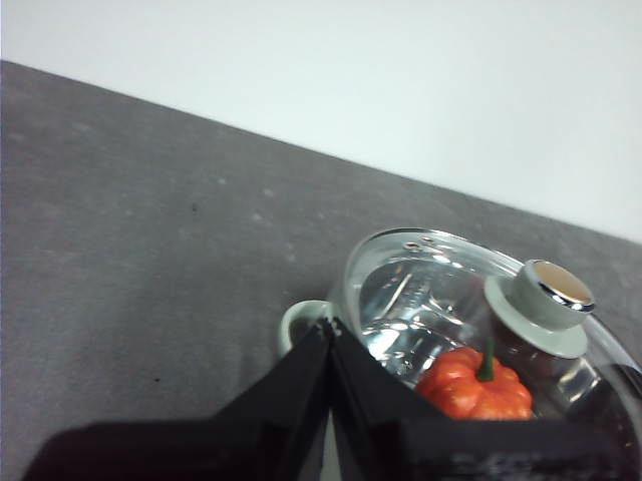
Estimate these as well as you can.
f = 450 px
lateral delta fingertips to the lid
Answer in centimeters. The left/right displacement of the lid relative to the tool tip is 8.4 cm right.
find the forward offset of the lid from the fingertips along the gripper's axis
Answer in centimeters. The forward offset of the lid from the gripper's fingertips along the gripper's axis is 23.6 cm.
